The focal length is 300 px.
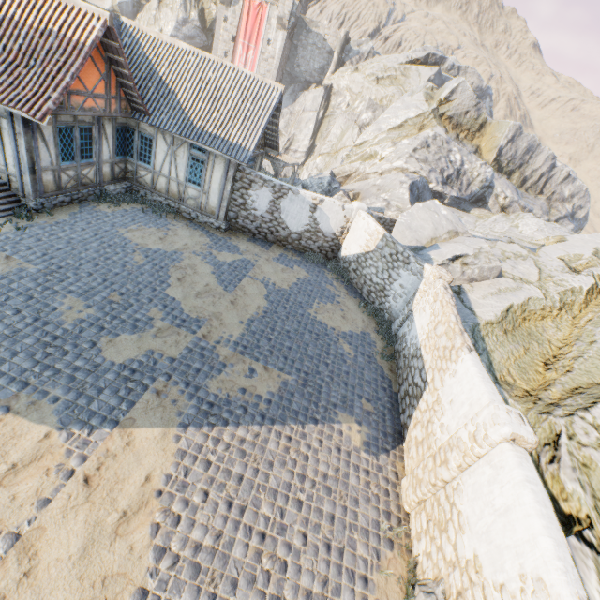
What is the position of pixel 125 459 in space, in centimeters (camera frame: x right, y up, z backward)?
(-326, -298, -560)

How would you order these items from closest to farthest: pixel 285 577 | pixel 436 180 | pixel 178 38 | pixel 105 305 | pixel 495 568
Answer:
pixel 495 568 → pixel 285 577 → pixel 105 305 → pixel 436 180 → pixel 178 38

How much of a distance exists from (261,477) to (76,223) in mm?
10917

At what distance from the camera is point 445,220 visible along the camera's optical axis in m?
15.5

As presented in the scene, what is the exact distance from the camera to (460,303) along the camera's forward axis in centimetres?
1104

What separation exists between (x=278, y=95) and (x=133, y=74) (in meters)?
6.20

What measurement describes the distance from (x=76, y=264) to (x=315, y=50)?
44.5 metres

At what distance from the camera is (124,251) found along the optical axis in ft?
34.8

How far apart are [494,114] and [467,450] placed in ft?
228

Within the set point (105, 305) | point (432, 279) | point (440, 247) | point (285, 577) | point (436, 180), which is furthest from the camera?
point (436, 180)

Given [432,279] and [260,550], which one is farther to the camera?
[432,279]

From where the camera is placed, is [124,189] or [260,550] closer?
[260,550]

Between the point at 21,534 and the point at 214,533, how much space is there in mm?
2786

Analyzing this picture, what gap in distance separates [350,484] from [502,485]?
311 centimetres

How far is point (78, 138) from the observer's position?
11148 mm

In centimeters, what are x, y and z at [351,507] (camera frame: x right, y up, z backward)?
(107, -436, -630)

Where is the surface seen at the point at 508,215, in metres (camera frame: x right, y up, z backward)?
(16.90, 6.88, -24.31)

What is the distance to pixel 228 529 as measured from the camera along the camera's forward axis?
5297mm

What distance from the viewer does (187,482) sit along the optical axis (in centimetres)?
565

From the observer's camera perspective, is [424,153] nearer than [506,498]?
No

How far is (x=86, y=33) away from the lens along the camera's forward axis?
29.5 feet

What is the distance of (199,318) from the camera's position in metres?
9.25

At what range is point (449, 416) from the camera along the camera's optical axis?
6.66 meters
